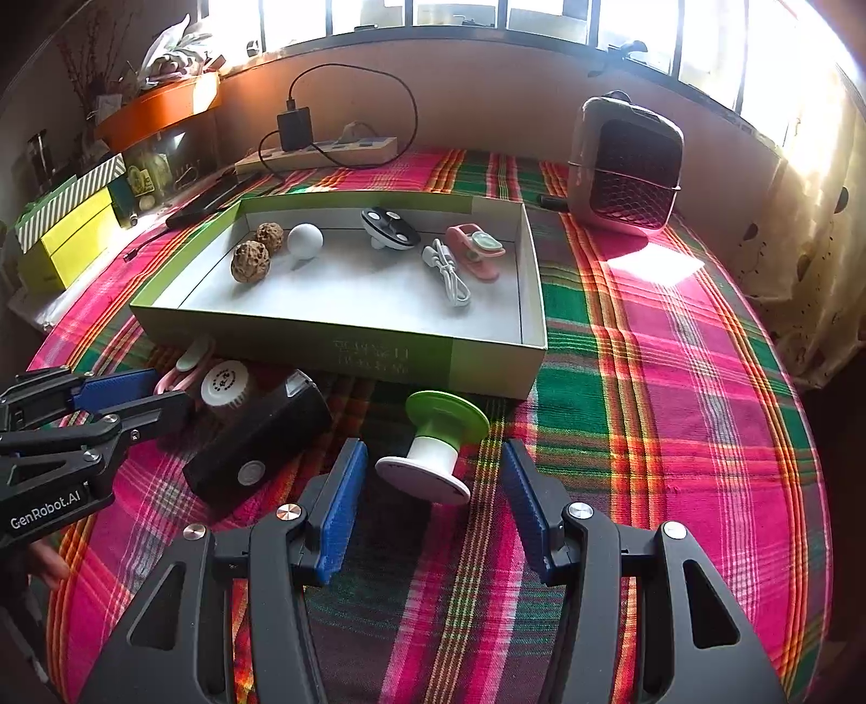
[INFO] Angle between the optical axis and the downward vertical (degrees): 42°
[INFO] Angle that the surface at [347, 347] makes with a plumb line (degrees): 1°
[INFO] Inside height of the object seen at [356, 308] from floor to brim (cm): 3.5 centimetres
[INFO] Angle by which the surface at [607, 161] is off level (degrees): 82°
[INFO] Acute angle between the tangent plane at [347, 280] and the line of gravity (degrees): 89°
